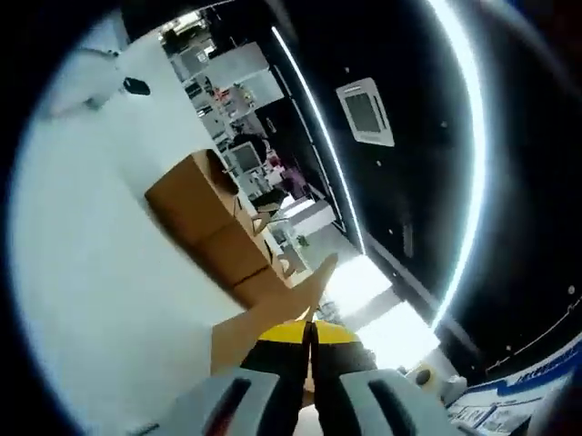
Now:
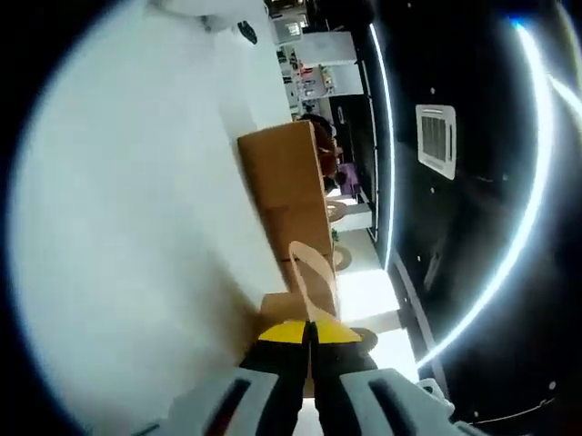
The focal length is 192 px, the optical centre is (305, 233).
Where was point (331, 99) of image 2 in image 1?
[257, 112]
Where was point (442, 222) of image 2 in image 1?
[399, 189]
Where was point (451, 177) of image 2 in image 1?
[391, 144]
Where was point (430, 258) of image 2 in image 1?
[401, 227]
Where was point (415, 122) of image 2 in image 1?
[340, 105]
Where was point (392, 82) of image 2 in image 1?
[308, 75]
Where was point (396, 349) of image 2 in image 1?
[405, 321]
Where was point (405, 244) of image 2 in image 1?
[372, 224]
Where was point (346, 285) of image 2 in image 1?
[333, 282]
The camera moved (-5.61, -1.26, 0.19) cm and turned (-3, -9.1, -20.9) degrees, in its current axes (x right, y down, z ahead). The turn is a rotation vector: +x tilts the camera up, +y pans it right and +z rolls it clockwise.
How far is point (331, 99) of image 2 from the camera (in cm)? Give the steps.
Same point in image 1: (257, 112)
Lens distortion: too large to triangulate
Depth by eye ≈ 484.1 cm
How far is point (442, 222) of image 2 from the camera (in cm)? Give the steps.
Same point in image 1: (399, 189)
Lens distortion: too large to triangulate
Depth by eye ≈ 239.1 cm
